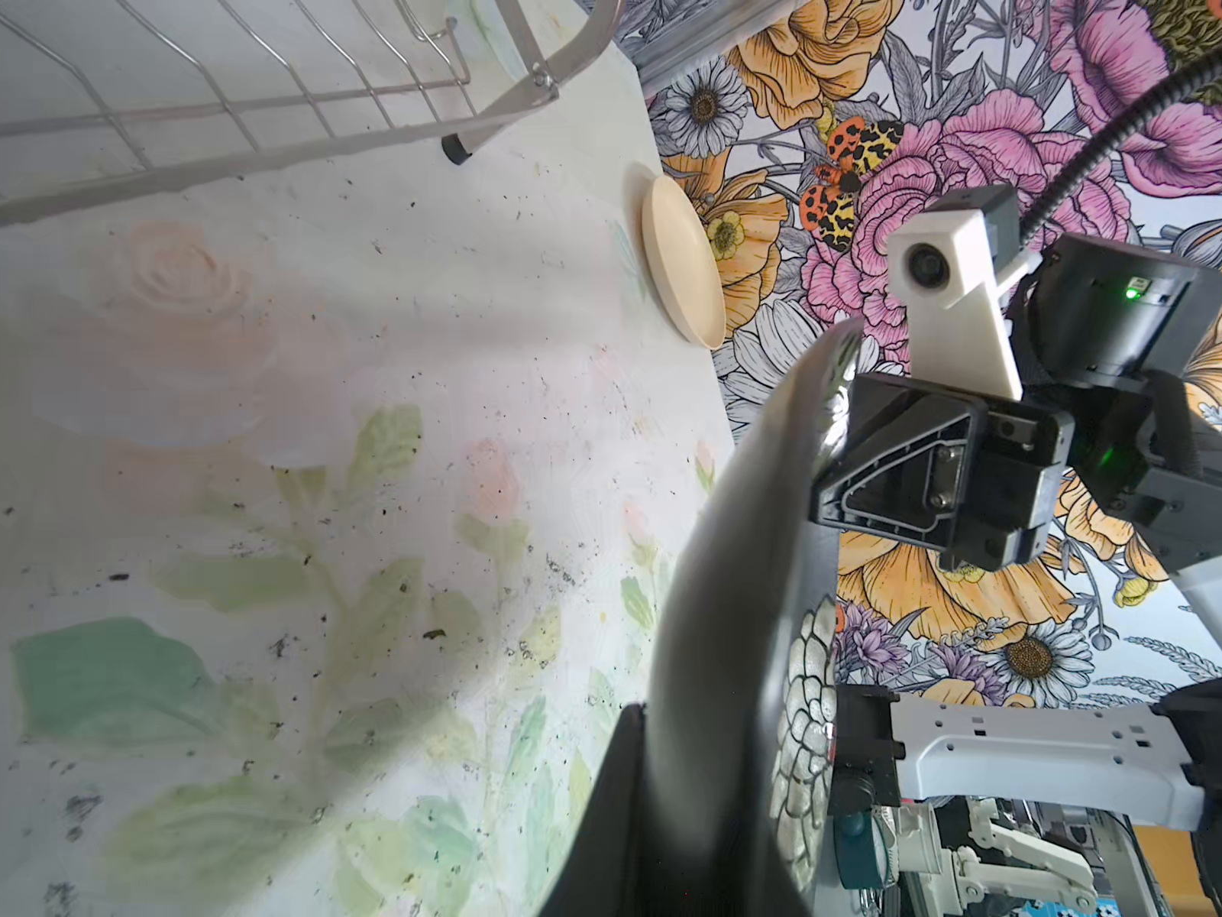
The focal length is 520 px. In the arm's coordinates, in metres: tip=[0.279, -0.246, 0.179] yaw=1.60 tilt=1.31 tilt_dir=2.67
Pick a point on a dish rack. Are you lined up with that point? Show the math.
Dish rack: pixel (124, 100)
Spot straight below the gripper: (204, 760)
Gap right in the picture: about -0.102 m
Gap up in the picture: about 0.187 m
Picture right, in the arm's axes = (cos(yaw), sin(yaw)) = (cos(1.60), sin(1.60)) = (-0.029, 1.000)
Picture up, in the arm's axes = (-sin(yaw), cos(yaw)) = (-1.000, -0.029)
Move = gap right * picture right + gap up * picture up = -0.102 * (-0.029, 1.000) + 0.187 * (-1.000, -0.029) = (-0.184, -0.107) m
Target = tip + move = (0.279, -0.246) + (-0.184, -0.107) = (0.095, -0.353) m
Length of the move = sqrt((-0.184)^2 + (-0.107)^2) = 0.213 m
Lined up (within 0.02 m)? 0.213 >= 0.02, so no
